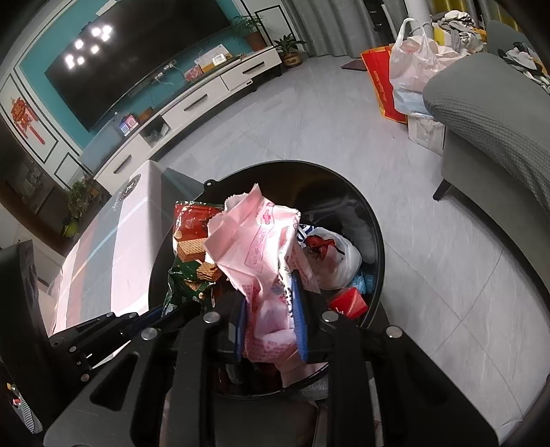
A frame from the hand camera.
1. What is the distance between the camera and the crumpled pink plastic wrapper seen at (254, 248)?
Approximately 0.123 metres.
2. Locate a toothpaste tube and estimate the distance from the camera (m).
I can't find the toothpaste tube in this picture.
